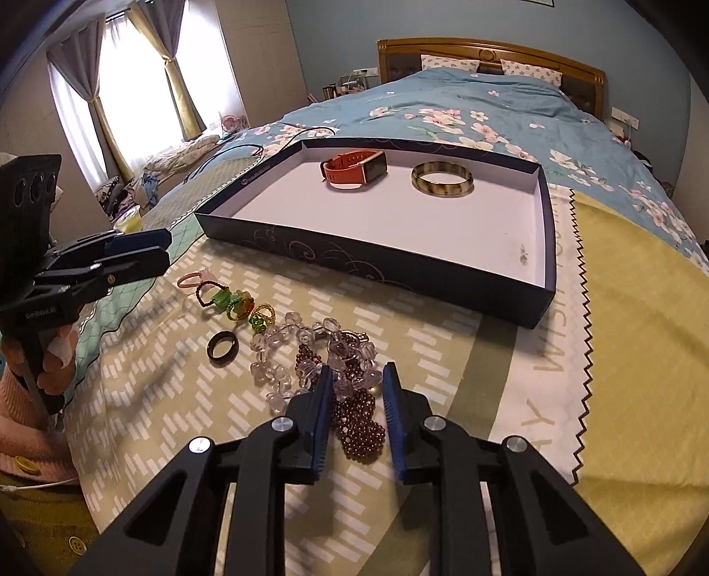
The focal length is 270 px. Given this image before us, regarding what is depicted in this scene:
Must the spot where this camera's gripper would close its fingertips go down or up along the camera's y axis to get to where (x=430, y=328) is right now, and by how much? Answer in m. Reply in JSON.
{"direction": "up", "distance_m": 0.025}

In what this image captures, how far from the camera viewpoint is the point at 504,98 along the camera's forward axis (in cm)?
99.0

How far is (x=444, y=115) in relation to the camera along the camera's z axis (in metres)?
0.581

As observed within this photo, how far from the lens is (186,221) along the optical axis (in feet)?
0.949

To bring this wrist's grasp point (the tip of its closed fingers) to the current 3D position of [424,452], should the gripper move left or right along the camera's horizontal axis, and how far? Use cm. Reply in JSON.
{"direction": "right", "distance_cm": 1.9}

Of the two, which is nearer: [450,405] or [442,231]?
[450,405]

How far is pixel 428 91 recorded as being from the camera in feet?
2.866

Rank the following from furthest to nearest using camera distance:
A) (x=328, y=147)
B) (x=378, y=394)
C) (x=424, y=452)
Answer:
(x=328, y=147) → (x=378, y=394) → (x=424, y=452)

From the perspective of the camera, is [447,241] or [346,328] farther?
[447,241]

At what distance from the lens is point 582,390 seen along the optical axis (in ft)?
0.334

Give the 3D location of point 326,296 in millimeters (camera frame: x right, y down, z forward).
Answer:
(-18, -7, 171)

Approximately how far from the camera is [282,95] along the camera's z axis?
202.1 centimetres

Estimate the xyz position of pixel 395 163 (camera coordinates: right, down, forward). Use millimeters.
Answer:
(45, -163, 277)

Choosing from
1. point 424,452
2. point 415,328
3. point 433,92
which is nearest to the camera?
point 424,452

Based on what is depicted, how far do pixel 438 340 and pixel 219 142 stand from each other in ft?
8.301

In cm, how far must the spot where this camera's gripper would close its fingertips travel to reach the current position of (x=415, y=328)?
4.3

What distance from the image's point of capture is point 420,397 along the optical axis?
0.096 m

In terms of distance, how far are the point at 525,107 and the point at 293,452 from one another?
163.2 cm

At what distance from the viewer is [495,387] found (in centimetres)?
11.6

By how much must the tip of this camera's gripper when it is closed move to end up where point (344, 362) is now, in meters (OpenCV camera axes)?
(-0.007, -0.009, 0.005)

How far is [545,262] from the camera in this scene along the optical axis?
0.446ft

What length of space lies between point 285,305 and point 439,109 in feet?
2.613

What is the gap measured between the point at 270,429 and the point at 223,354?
0.098 m

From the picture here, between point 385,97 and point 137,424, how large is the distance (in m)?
1.204

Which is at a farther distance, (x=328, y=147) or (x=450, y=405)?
(x=328, y=147)

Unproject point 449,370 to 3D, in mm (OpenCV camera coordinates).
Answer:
(46, 32, 127)

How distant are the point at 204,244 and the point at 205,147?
221.5 cm
